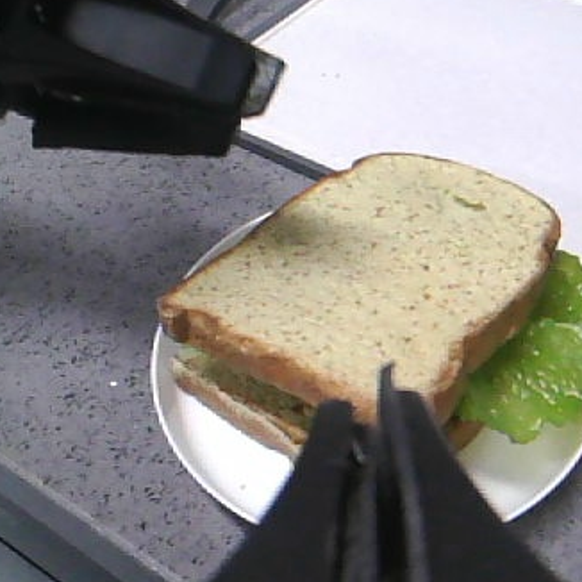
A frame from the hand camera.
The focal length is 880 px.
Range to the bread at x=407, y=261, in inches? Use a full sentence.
In camera coordinates, the bread at x=407, y=261 has a depth of 13.2 inches.
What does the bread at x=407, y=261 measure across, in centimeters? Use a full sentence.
To grasp the bread at x=407, y=261, the gripper must open about 10.9 centimeters.
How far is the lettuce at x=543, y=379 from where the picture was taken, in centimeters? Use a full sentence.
Along the camera's viewing axis, the lettuce at x=543, y=379 is 32.7 centimeters out.
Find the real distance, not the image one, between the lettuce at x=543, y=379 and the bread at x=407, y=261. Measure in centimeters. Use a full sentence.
The real-world distance between the lettuce at x=543, y=379 and the bread at x=407, y=261 is approximately 6.7 centimeters.
